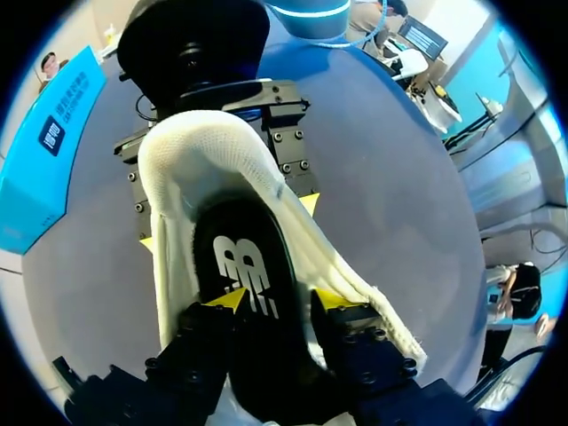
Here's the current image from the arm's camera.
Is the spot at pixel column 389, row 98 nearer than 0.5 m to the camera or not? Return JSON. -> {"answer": true}
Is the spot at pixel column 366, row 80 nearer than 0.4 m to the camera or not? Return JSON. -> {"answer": true}
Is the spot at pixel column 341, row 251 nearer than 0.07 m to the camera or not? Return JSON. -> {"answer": false}
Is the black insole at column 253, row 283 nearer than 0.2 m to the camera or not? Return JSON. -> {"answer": true}
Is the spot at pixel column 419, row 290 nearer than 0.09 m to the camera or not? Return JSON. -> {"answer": false}
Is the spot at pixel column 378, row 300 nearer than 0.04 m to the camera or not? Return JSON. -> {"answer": false}
